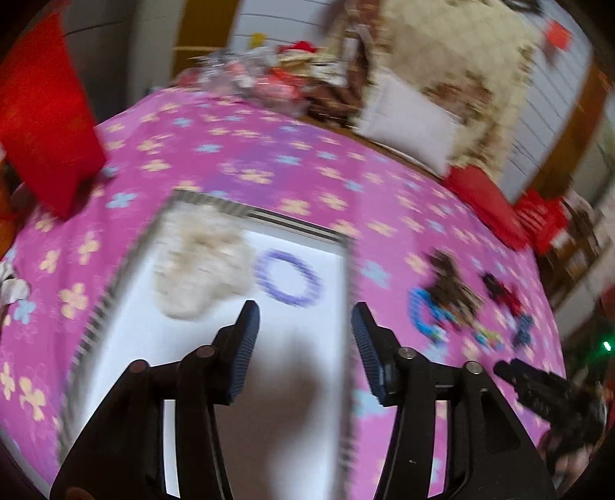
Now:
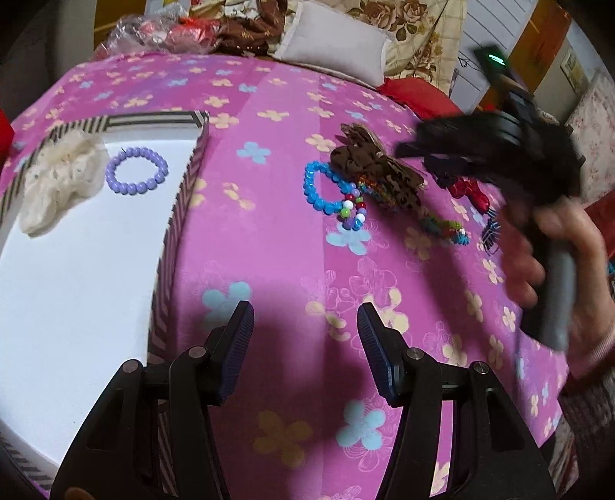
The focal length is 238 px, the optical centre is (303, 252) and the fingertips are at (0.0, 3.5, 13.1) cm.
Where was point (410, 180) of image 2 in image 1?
[474, 302]
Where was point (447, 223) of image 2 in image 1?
[491, 334]
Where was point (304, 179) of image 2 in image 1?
[410, 303]
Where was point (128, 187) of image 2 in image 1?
[284, 294]
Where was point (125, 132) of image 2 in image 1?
[266, 227]
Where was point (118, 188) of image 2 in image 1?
[271, 292]
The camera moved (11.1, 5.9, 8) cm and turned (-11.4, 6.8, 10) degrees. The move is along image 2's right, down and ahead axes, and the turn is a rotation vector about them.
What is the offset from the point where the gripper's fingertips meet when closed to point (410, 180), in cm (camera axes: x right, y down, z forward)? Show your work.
Match in image 1: (474, 302)
Lens distortion: too large to triangulate
Estimated depth ≈ 24.0 cm
Right of the camera ≈ 12.0 cm
Down from the camera ≈ -8.1 cm
From the fingertips = (right, down, depth) − fingertips = (12.0, -8.1, 24.0) − (0.0, 3.5, 13.1) = (12.0, -11.6, 10.9) cm
If I closed now, would that point be between the fingertips? no
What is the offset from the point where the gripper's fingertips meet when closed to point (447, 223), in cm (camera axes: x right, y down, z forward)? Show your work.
Match in image 1: (491, 334)
Lens distortion: too large to triangulate
Estimated depth ≈ 25.6 cm
Right of the camera ≈ 18.0 cm
Down from the camera ≈ -3.6 cm
From the fingertips = (right, down, depth) − fingertips = (18.0, -3.6, 25.6) − (0.0, 3.5, 13.1) = (18.0, -7.1, 12.5) cm
If I closed now, would that point be between the fingertips? no
